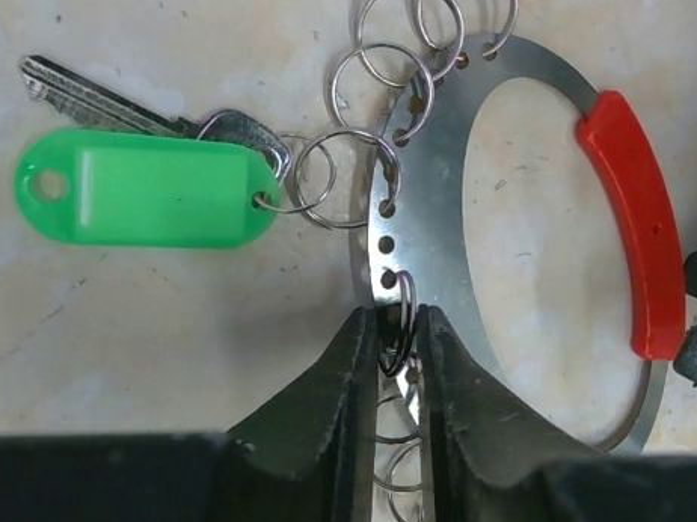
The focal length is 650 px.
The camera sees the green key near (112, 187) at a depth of 12 centimeters.
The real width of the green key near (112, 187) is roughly 2 centimeters.
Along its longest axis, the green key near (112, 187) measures 5 centimeters.
